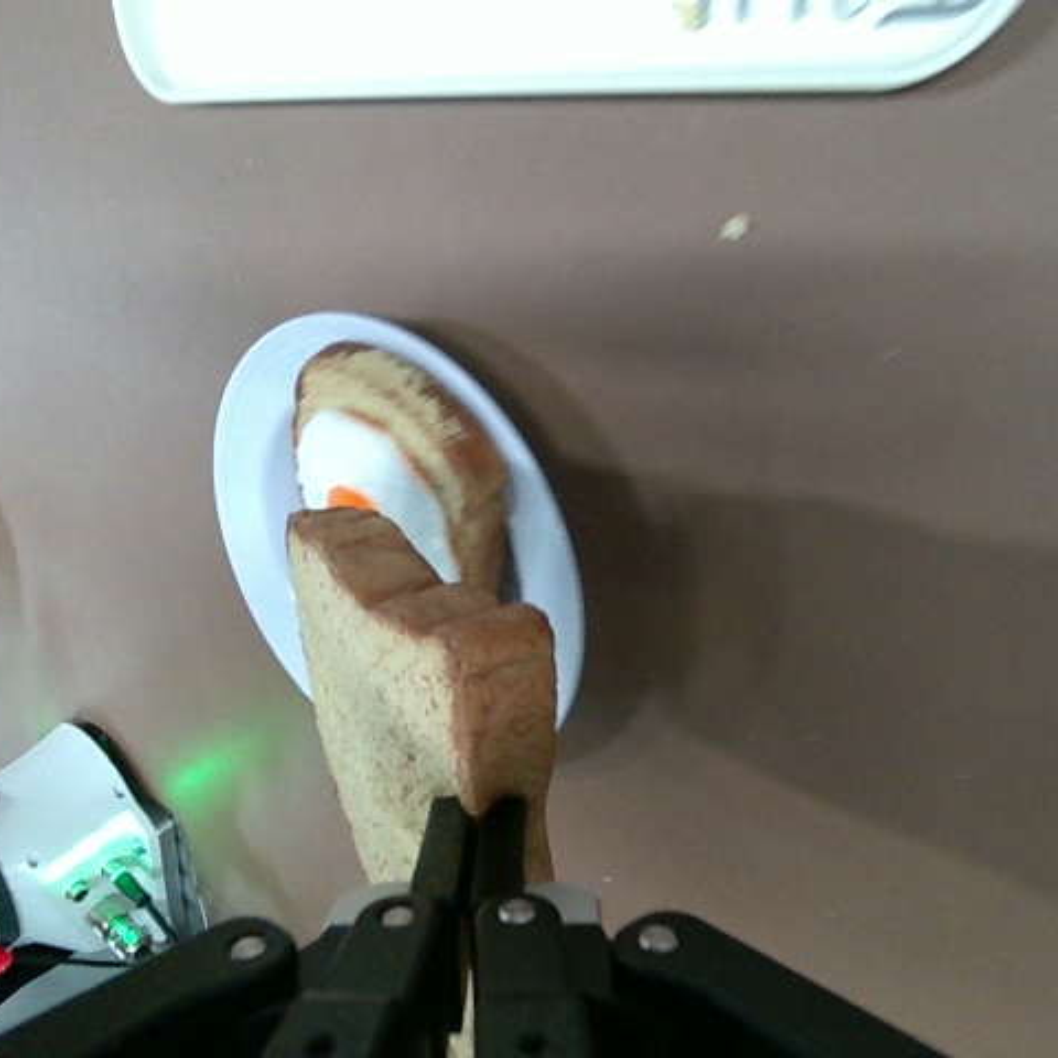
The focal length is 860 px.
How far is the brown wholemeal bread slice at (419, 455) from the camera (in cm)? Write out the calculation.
Real span ≈ 10.1 cm
Edges: (306, 363), (506, 526)
Span in pixels = √((506 - 306)² + (526 - 363)²) = 258 px
Depth = focal length × real span / span in pixels = 860 × 10.1 / 258 = 33.7 cm
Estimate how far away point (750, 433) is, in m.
0.289
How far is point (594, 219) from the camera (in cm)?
29.5
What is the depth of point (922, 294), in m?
0.243
